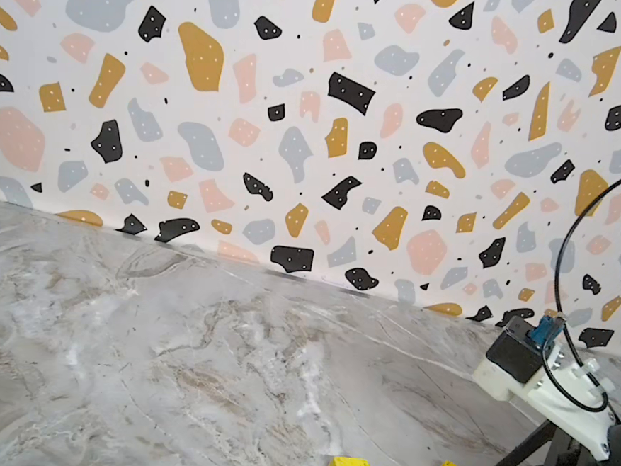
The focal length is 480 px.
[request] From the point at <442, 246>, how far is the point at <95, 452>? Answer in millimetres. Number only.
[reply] 489
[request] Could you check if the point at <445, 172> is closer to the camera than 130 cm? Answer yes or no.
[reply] Yes
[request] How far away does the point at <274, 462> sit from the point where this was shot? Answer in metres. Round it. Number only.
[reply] 0.33
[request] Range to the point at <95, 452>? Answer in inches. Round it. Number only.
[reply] 11
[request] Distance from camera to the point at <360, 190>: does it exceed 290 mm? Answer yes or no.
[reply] Yes
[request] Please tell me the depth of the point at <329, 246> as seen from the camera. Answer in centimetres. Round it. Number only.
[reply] 61
